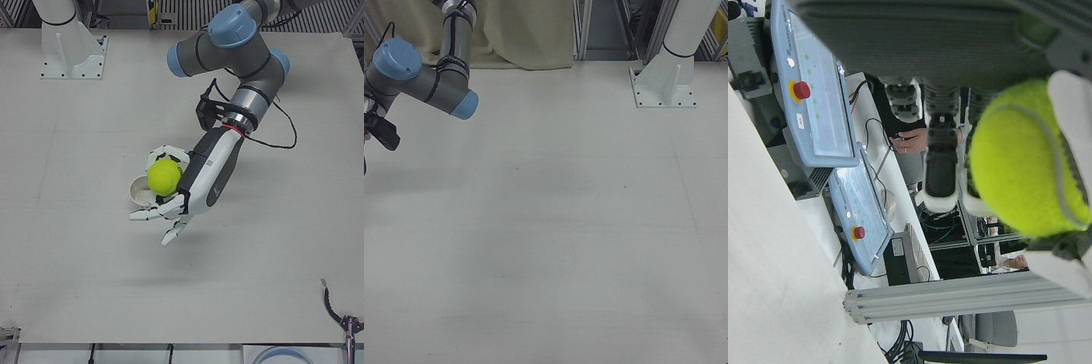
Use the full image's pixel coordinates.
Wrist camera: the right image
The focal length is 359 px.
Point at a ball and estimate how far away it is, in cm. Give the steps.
Pixel: (1023, 167)
Edges: (998, 95), (1043, 236)
Size in the image = sqrt((1043 - 998)^2 + (236 - 95)^2) = 148 px
Actual size ≈ 4.8 cm
Depth = focal length * actual size / size in the image = 359 * 4.8 / 148 = 11.6 cm
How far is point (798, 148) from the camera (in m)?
0.585
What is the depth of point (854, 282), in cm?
85.5
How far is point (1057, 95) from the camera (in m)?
0.087
